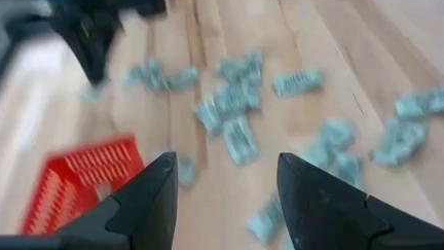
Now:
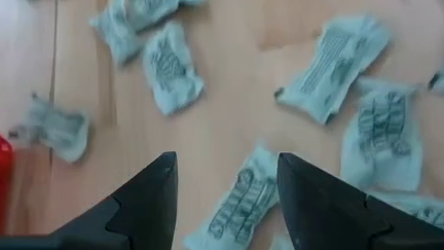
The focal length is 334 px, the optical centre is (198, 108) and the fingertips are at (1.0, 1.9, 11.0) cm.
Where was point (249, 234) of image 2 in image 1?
[277, 220]
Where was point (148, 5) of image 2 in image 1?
[228, 104]
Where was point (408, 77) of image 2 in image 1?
[360, 153]
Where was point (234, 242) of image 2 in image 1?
[271, 223]
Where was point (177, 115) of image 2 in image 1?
[243, 165]
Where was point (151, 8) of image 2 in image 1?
[230, 106]
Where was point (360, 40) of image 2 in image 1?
[339, 133]
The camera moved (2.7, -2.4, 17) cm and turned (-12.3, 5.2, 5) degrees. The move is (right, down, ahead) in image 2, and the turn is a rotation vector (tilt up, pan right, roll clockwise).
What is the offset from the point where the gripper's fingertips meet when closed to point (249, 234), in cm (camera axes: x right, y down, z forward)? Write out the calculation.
Match in image 1: (277, 220)
Lens distortion: small
Without the rotation = (277, 220) rotated by (12.3, -5.2, -5) degrees = (249, 138)
Disparity in y = 138 - 234 = -96 px
Pixels from centre = 138 - 108 = 30 px
Depth = (focal length · move down - pixels from centre · move ahead) / disparity = (334 · (-2.4) - 30 · 17) / (-96) = (-801.6 - 510) / (-96) = -1311.6 / (-96) = 13.7 cm
Right of the camera = (x - centre x) · depth / focal length = (249 - 198) · 13.7 / 334 = 2.1 cm
Down from the camera = (y - centre y) · depth / focal length = (234 - 108) · 13.7 / 334 = 5.2 cm
From the fingertips = (right, down, depth) - fingertips = (2.1, 5.2, 13.7) - (1.0, 1.9, 11.0) = (1.1, 3.3, 2.7) cm
Is that point where the fingertips would close? no
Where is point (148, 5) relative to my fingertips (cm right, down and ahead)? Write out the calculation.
Match in image 1: (228, 104)
Lens distortion: small
Without the rotation = (228, 104) rotated by (12.3, -5.2, -5) degrees = (194, 30)
Disparity in x = 194 - 148 = 46 px
Pixels from centre = 194 - 198 = -4 px
Depth = (focal length · move right - pixels from centre · move ahead) / disparity = (334 · 2.7 - (-4) · 17) / 46 = (901.8 - (-68)) / 46 = 969.8 / 46 = 21.1 cm
Right of the camera = (x - centre x) · depth / focal length = (148 - 198) · 21.1 / 334 = -3.2 cm
Down from the camera = (y - centre y) · depth / focal length = (5 - 108) · 21.1 / 334 = -6.5 cm
From the fingertips = (right, down, depth) - fingertips = (-3.2, -6.5, 21.1) - (1.0, 1.9, 11.0) = (-4.2, -8.4, 10.1) cm
Is that point where the fingertips would close? no
